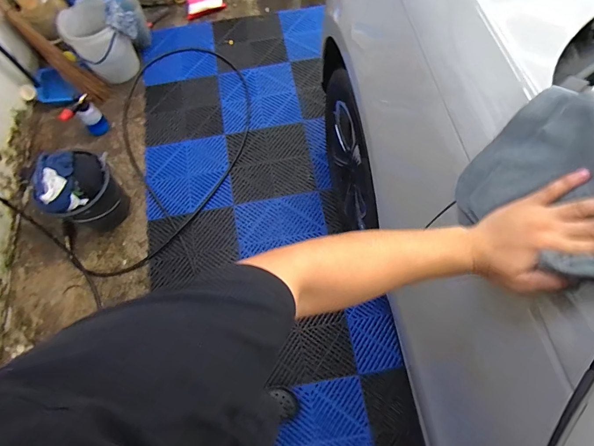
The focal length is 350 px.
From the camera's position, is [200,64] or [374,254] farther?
[200,64]

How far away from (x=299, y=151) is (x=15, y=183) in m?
1.223

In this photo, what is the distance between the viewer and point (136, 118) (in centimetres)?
162.2

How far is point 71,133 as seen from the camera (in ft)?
5.499

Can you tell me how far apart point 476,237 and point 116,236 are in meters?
1.425

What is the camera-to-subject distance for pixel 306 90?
5.570ft

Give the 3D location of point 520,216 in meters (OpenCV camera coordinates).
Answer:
(0.258, -0.008, 0.399)

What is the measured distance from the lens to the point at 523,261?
37.8 cm

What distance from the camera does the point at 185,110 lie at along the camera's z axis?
1661 mm

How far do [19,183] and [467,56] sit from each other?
1782mm

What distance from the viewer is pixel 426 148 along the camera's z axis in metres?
1.153

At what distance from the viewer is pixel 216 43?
1831 mm

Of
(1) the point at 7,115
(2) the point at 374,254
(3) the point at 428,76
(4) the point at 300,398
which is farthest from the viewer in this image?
(1) the point at 7,115

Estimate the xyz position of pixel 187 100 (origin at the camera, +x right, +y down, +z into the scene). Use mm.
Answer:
(-530, -594, 1674)

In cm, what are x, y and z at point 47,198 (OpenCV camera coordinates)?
(-87.1, -8.5, 120.7)

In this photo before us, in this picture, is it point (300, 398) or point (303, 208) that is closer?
point (300, 398)

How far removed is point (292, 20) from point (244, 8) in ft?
0.997

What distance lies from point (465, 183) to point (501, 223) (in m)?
0.100

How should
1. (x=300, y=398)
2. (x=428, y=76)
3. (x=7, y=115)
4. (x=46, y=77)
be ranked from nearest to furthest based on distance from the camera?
(x=428, y=76) → (x=300, y=398) → (x=7, y=115) → (x=46, y=77)

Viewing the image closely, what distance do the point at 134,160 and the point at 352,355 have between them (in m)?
1.268

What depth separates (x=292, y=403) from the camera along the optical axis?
1.230 metres

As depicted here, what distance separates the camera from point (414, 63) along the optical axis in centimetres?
106.8

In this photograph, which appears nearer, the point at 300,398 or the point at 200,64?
the point at 300,398
